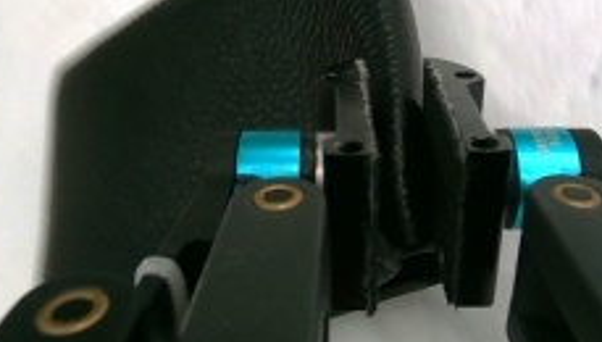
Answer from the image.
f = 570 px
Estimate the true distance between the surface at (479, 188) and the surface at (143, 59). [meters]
0.110 meters
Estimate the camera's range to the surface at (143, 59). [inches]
6.3 inches
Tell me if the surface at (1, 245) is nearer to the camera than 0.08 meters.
nope
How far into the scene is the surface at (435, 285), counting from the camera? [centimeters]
10.8 centimeters
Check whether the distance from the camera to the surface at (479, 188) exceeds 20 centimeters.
nope
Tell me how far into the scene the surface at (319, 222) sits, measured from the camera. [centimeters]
7.2 centimeters
